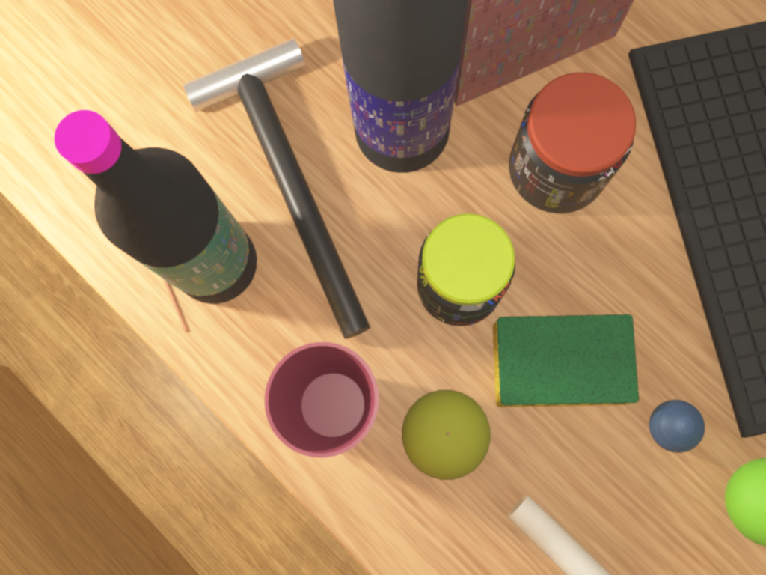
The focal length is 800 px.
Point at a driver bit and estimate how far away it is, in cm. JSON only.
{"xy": [176, 305], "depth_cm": 71.0}
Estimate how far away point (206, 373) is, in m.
0.70
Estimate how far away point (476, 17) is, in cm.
59.0
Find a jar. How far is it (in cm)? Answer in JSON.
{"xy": [571, 142], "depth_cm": 61.7}
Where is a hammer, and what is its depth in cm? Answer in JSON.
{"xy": [285, 168], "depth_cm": 70.8}
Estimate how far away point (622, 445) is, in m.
0.68
